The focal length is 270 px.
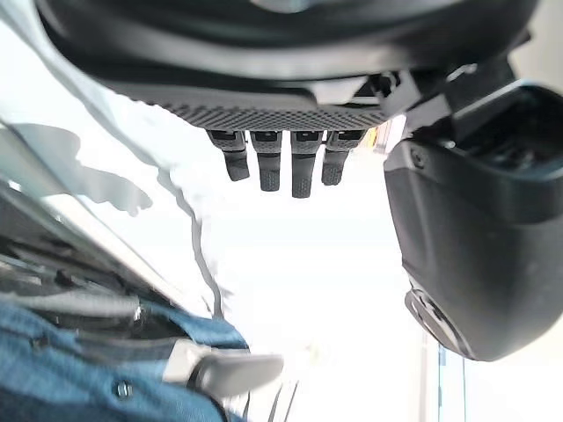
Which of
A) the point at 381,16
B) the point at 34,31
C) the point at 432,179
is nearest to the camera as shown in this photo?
the point at 381,16

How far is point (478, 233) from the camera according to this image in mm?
67

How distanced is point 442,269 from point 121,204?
25.9cm

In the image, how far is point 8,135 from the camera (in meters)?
0.163

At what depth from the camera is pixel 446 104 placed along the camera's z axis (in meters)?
0.063

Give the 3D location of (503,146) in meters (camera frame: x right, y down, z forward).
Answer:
(0.048, -0.017, 0.061)

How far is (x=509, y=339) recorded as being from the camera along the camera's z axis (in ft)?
0.252

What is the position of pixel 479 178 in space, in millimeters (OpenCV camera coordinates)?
(43, -10, 61)

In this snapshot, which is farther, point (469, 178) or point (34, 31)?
point (34, 31)

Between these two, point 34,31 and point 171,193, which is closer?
point 34,31

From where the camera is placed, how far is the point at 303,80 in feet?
0.207

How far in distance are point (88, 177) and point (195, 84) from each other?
0.667 ft

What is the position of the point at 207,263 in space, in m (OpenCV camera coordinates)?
(-0.119, 0.058, 0.365)

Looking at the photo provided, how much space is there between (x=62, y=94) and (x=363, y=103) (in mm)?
197

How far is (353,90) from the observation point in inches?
2.67

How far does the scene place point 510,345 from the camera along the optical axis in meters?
0.079

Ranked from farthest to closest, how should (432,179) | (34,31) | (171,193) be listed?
(171,193), (34,31), (432,179)

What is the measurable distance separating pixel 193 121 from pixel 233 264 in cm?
29.6

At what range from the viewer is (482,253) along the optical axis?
6.9 cm

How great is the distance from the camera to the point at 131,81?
0.060m

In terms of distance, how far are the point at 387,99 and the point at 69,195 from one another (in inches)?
9.53

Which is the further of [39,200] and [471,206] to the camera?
[39,200]

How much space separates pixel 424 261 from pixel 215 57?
8.1 cm
